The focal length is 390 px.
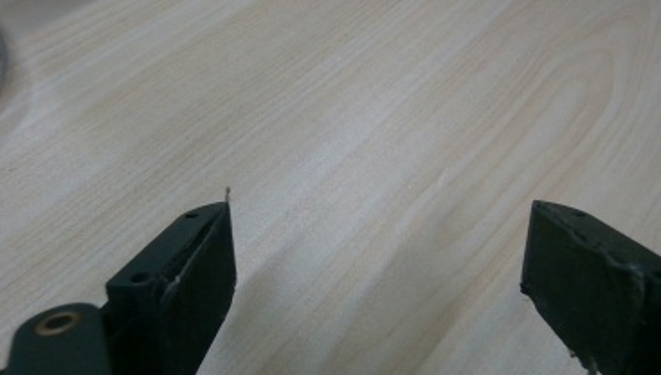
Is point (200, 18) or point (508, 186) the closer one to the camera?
point (508, 186)

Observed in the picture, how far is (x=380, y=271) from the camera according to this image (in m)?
0.121

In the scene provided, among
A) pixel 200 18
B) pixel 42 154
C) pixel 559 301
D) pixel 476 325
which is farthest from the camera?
pixel 200 18

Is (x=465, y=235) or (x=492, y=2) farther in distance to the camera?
(x=492, y=2)

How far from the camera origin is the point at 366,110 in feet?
0.490

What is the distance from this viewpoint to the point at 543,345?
112 millimetres

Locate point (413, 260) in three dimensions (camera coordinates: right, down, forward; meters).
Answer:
(0.027, 0.023, 0.123)

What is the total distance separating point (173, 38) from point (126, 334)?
0.437ft

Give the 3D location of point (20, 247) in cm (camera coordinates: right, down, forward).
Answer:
(-9.3, 1.8, 12.0)

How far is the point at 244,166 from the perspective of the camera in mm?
136

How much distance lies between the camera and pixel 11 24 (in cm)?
16.0

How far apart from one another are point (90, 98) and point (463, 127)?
139 millimetres

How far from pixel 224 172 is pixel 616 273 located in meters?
0.112

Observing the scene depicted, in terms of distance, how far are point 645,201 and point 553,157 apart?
3.5 centimetres

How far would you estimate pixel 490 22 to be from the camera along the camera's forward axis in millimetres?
176

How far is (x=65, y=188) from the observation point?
0.129 metres

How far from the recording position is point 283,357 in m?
0.109

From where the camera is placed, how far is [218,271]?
0.280 ft

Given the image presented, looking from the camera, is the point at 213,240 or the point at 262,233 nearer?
the point at 213,240

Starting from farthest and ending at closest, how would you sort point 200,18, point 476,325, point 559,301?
point 200,18 → point 476,325 → point 559,301

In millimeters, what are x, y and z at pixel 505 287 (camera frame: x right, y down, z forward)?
(55, 32, 120)

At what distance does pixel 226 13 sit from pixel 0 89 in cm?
8.7

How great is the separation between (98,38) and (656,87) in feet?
0.769
